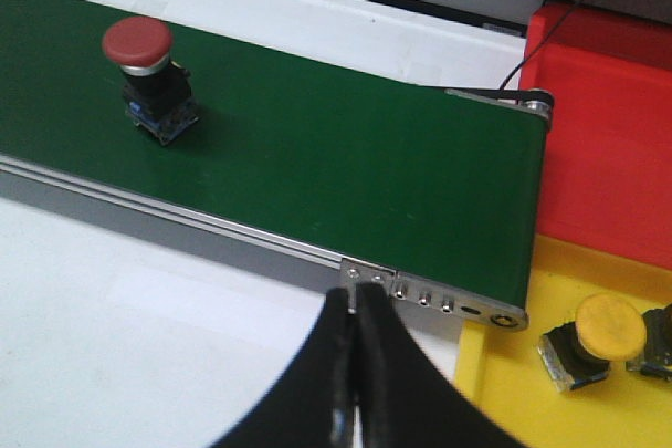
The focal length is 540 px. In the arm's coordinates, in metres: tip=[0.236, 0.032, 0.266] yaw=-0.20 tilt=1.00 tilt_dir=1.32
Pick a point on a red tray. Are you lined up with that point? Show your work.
Red tray: pixel (625, 179)
Spot straight below the gripper: below the image
Error right in the image ≈ 0.233 m
Error up in the image ≈ 0.223 m
Image right, in the arm's axes = (cos(yaw), sin(yaw)) = (cos(-0.20), sin(-0.20)) = (0.980, -0.199)
Image up, in the arm's axes = (-sin(yaw), cos(yaw)) = (0.199, 0.980)
Move = error right × image right + error up × image up = 0.233 × (0.980, -0.199) + 0.223 × (0.199, 0.980) = (0.273, 0.172) m
New position = tip + move = (0.236, 0.032) + (0.273, 0.172) = (0.509, 0.204) m
Length of the move = √(0.273² + 0.172²) = 0.323 m
Lined up (within 0.02 m)? 0.323 ≥ 0.02, so no
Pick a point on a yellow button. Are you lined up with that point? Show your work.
Yellow button: pixel (610, 326)
Spot straight below the gripper: below the image
Error right in the image ≈ 0.150 m
Error up in the image ≈ 0.072 m
Image right, in the arm's axes = (cos(yaw), sin(yaw)) = (cos(-0.20), sin(-0.20)) = (0.980, -0.199)
Image up, in the arm's axes = (-sin(yaw), cos(yaw)) = (0.199, 0.980)
Move = error right × image right + error up × image up = 0.150 × (0.980, -0.199) + 0.072 × (0.199, 0.980) = (0.161, 0.041) m
New position = tip + move = (0.236, 0.032) + (0.161, 0.041) = (0.397, 0.073) m
Length of the move = √(0.161² + 0.041²) = 0.166 m
Lined up (within 0.02 m)? 0.166 ≥ 0.02, so no
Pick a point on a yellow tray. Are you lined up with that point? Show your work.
Yellow tray: pixel (627, 415)
Spot straight below the gripper: below the image
Error right in the image ≈ 0.183 m
Error up in the image ≈ 0.043 m
Image right, in the arm's axes = (cos(yaw), sin(yaw)) = (cos(-0.20), sin(-0.20)) = (0.980, -0.199)
Image up, in the arm's axes = (-sin(yaw), cos(yaw)) = (0.199, 0.980)
Move = error right × image right + error up × image up = 0.183 × (0.980, -0.199) + 0.043 × (0.199, 0.980) = (0.188, 0.006) m
New position = tip + move = (0.236, 0.032) + (0.188, 0.006) = (0.424, 0.038) m
Length of the move = √(0.188² + 0.006²) = 0.188 m
Lined up (within 0.02 m)? 0.188 ≥ 0.02, so no
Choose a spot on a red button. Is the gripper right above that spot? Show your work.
Red button: pixel (136, 41)
Spot straight below the gripper: below the image
Error right in the image ≈ -0.117 m
Error up in the image ≈ 0.205 m
Image right, in the arm's axes = (cos(yaw), sin(yaw)) = (cos(-0.20), sin(-0.20)) = (0.980, -0.199)
Image up, in the arm's axes = (-sin(yaw), cos(yaw)) = (0.199, 0.980)
Move = error right × image right + error up × image up = -0.117 × (0.980, -0.199) + 0.205 × (0.199, 0.980) = (-0.074, 0.224) m
New position = tip + move = (0.236, 0.032) + (-0.074, 0.224) = (0.162, 0.256) m
Length of the move = √((-0.074)² + 0.224²) = 0.236 m
Lined up (within 0.02 m)? 0.236 ≥ 0.02, so no
